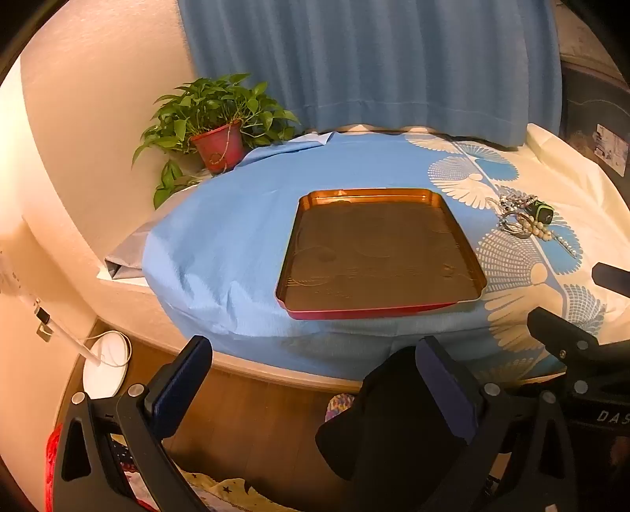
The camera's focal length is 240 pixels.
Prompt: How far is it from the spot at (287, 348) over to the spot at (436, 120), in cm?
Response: 76.7 centimeters

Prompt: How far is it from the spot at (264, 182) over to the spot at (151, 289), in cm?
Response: 32.4 centimeters

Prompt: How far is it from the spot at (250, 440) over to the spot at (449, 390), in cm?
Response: 76.3 centimeters

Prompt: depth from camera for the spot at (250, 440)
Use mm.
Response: 597 millimeters

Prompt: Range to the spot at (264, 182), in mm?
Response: 506 millimeters

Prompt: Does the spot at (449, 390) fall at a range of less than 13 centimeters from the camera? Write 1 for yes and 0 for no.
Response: 1

